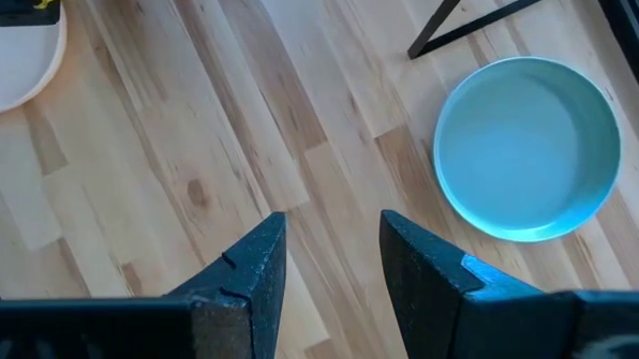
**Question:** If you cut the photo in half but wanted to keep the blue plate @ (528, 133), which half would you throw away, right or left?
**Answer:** Left

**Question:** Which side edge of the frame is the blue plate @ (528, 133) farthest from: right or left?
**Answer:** Left

